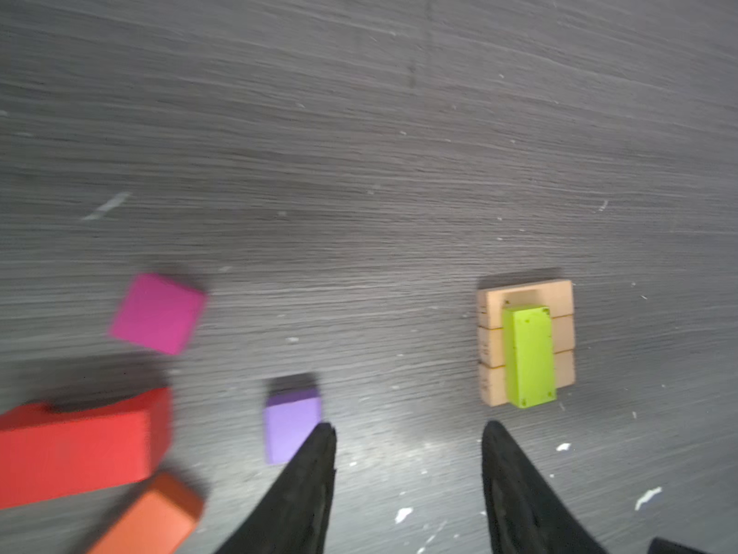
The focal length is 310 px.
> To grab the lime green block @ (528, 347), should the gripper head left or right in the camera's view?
right
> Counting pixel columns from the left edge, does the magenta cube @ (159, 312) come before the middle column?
yes
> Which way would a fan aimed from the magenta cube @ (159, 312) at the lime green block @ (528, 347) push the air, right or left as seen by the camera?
right
